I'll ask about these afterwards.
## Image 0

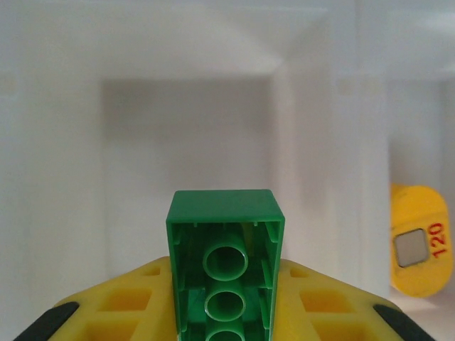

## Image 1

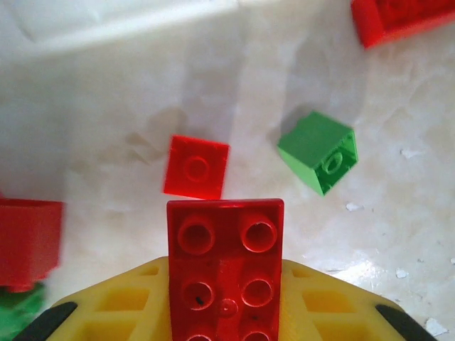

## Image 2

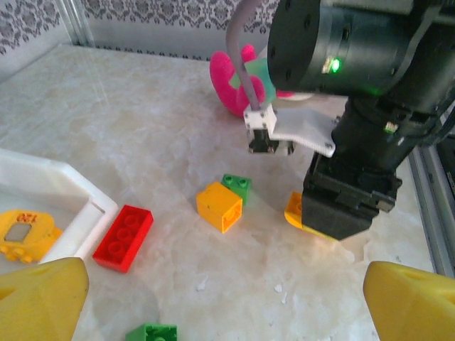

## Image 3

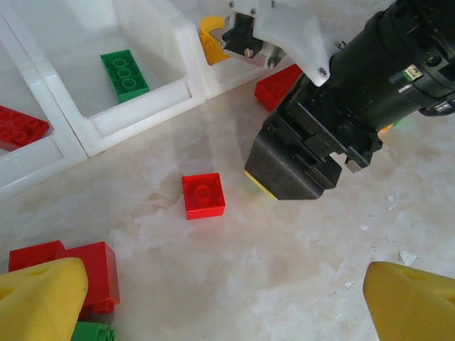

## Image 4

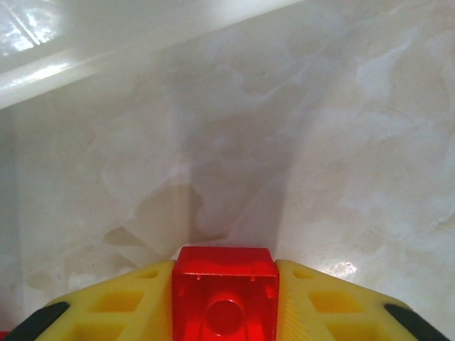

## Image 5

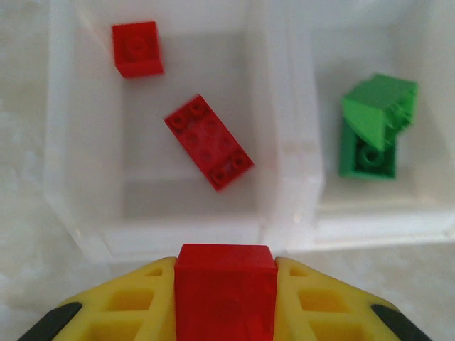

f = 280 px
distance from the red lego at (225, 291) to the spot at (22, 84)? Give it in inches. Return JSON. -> {"value_in": 9.2}
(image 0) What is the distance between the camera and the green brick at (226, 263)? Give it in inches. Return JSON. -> {"value_in": 3.2}
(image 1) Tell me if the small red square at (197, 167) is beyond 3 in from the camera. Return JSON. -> {"value": true}
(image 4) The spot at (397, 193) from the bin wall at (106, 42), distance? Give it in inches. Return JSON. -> {"value_in": 4.7}
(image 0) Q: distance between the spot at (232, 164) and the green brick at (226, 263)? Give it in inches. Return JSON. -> {"value_in": 3.7}
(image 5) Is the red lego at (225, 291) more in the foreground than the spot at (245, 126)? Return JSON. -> {"value": true}
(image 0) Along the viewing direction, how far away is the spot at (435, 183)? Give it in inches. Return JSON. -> {"value_in": 7.3}
